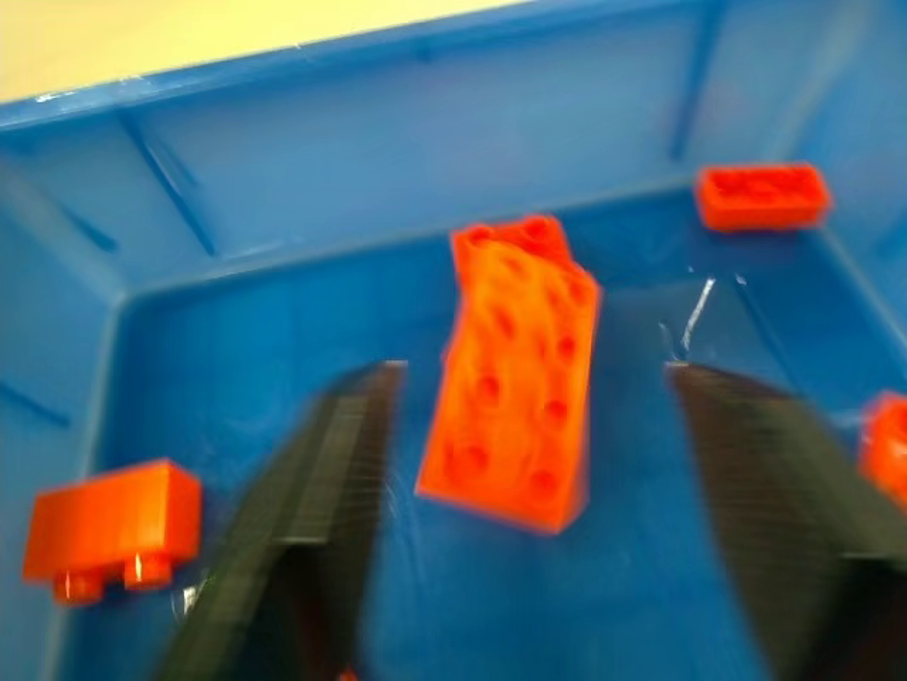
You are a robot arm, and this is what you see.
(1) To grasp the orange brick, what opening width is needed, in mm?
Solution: 34
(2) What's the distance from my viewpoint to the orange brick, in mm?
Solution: 133
